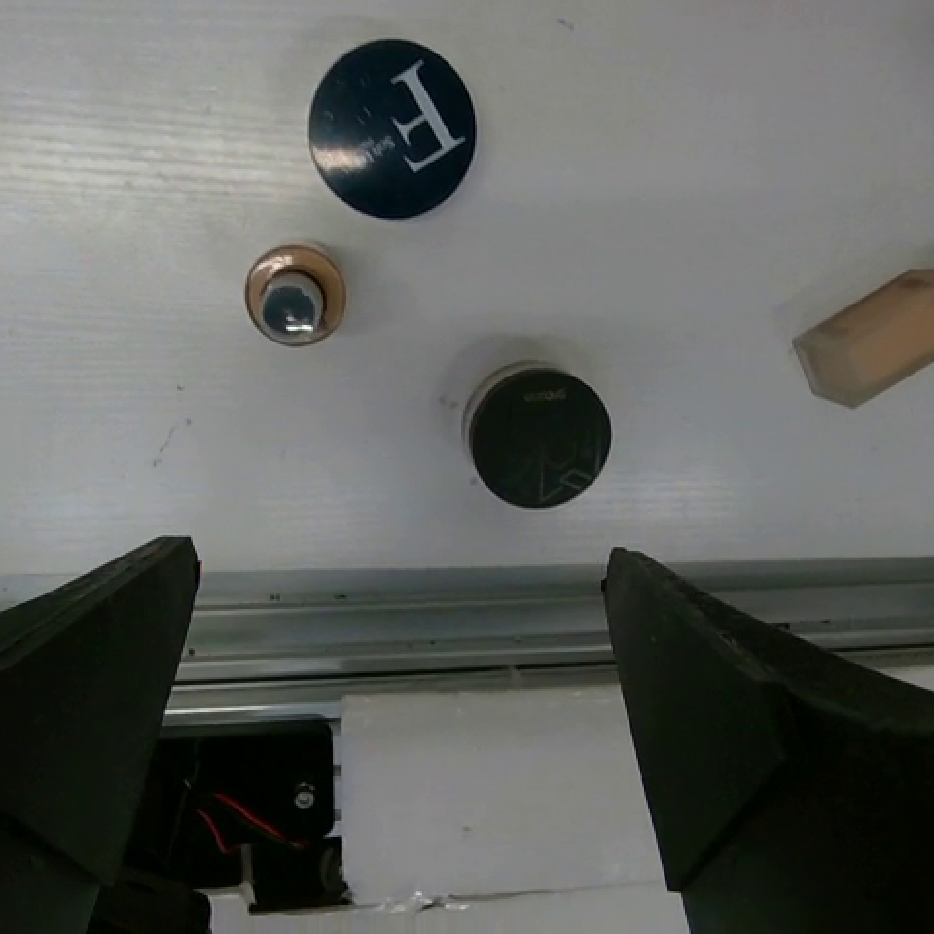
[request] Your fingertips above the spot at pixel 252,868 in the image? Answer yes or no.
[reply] Yes.
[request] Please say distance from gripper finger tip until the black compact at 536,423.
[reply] The fingertips are 0.188 meters from the black compact at 536,423.
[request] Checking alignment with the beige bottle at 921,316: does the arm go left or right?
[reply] It's right for the beige bottle at 921,316.
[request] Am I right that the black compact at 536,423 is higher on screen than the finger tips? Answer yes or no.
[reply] Yes.
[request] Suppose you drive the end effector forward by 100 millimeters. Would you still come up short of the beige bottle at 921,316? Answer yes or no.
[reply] Yes
